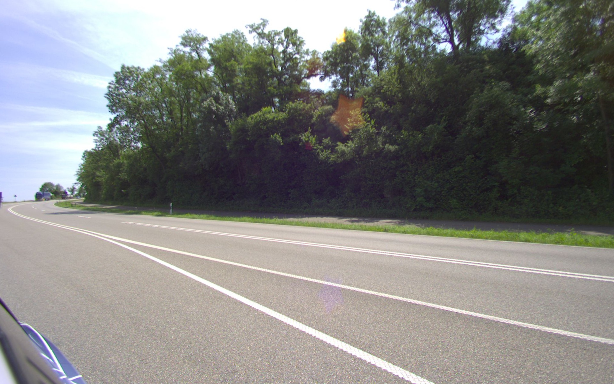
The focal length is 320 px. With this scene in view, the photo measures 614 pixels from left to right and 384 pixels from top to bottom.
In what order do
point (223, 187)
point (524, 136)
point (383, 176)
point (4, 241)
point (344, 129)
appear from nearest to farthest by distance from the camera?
point (4, 241) → point (524, 136) → point (383, 176) → point (344, 129) → point (223, 187)

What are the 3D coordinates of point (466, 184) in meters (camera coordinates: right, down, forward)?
(9.17, -0.36, 17.85)

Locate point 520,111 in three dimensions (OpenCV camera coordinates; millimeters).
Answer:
(10785, -3815, 15786)

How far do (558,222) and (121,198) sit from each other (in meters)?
63.5

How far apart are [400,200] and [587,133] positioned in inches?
384

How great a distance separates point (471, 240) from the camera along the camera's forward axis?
10.5 metres

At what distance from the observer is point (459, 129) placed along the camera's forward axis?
19691mm

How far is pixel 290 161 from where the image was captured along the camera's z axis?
26.8m

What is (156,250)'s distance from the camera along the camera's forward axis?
9.63 metres

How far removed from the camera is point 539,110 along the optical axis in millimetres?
19403

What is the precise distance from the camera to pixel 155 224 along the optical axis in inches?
850

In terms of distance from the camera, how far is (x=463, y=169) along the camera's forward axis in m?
18.0

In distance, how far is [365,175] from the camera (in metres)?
22.5

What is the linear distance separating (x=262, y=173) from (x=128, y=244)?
18.6 metres

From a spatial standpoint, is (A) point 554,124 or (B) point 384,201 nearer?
(A) point 554,124

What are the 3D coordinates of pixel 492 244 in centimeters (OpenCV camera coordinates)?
(570, 157, 953)

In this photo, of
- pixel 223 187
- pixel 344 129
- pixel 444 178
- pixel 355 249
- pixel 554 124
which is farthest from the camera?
pixel 223 187

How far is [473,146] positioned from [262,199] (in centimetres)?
1775

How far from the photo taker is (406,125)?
21.5 metres

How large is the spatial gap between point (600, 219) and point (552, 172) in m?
4.99

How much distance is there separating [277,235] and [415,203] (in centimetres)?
1022

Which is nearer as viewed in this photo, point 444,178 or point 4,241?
point 4,241

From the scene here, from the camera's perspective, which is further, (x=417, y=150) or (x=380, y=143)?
(x=380, y=143)
